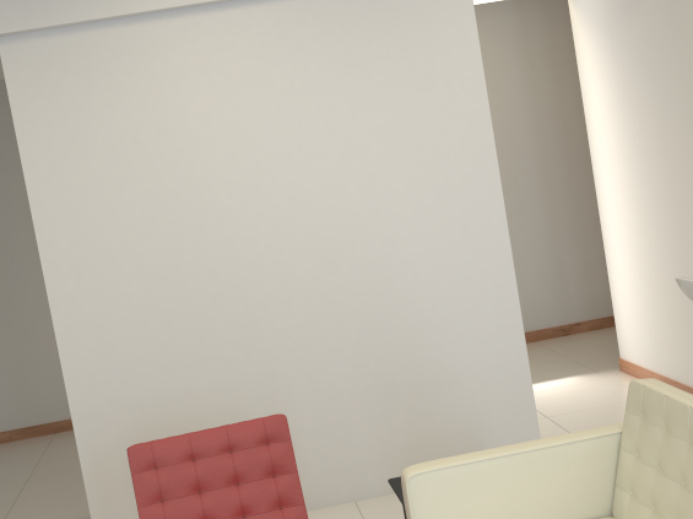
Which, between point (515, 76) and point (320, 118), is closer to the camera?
point (320, 118)

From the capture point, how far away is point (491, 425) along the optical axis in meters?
6.02

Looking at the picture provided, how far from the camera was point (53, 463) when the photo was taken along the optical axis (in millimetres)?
8025

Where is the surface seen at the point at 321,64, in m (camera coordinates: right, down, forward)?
(-0.13, -1.03, 5.76)

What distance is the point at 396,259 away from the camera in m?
5.88

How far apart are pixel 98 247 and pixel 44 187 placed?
0.41 metres

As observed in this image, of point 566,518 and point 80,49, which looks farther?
point 80,49

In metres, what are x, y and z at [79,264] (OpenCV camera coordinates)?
(-1.40, 0.03, 5.66)

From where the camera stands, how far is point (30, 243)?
8966mm

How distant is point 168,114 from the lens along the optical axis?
5671 mm

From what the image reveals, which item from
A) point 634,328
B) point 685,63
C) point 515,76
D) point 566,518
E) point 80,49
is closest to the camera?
point 566,518

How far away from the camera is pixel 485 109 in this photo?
19.3ft

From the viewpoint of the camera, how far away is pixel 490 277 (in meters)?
5.96

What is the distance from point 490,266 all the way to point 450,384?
0.68 meters

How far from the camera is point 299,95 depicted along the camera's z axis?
575 centimetres

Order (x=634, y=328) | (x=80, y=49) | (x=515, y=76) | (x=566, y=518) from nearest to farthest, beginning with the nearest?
(x=566, y=518), (x=80, y=49), (x=634, y=328), (x=515, y=76)

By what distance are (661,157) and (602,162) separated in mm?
982

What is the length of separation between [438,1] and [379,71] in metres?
0.49

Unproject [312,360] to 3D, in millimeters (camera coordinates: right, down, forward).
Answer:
(-186, 543, 5859)

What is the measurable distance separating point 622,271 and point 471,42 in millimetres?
2488

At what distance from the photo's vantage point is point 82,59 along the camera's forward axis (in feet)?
18.3

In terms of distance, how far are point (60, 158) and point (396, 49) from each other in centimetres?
186
